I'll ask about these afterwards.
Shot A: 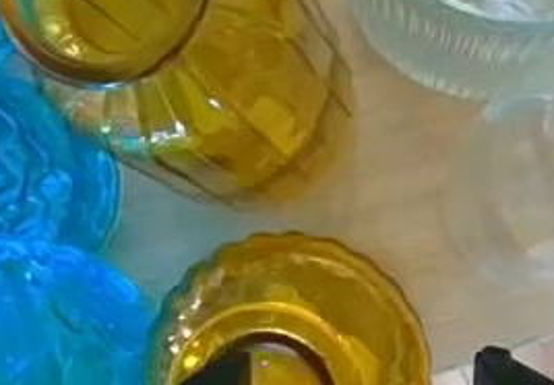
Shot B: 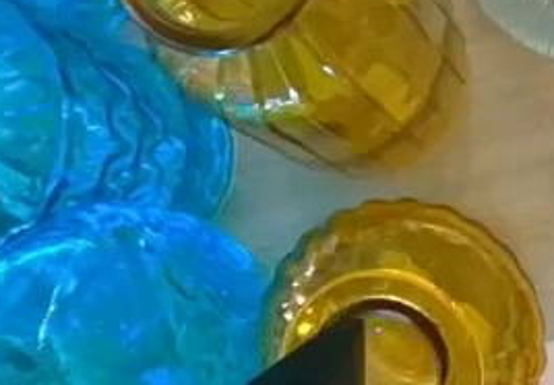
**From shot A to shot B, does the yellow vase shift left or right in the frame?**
right

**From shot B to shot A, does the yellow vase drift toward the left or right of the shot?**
left

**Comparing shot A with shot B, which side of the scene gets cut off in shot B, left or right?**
right

